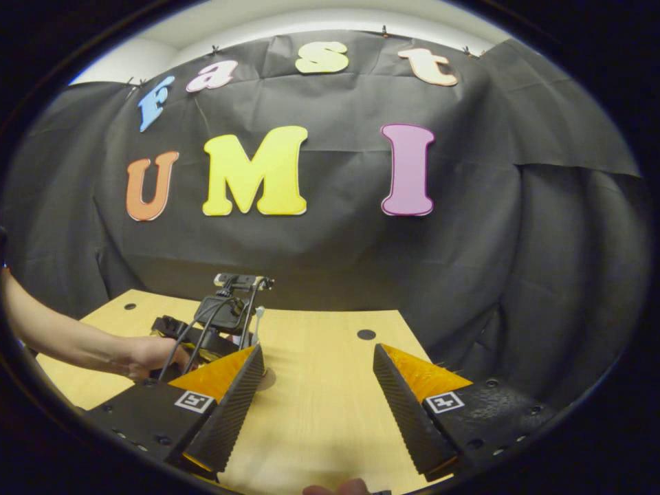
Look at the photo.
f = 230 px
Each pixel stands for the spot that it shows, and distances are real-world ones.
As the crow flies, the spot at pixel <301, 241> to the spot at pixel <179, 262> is 0.444 m.
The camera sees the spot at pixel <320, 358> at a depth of 0.453 m.
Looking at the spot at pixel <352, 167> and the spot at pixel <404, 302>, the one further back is the spot at pixel <404, 302>.
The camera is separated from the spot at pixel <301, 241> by 0.613 m.
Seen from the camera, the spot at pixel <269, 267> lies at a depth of 0.630 m.
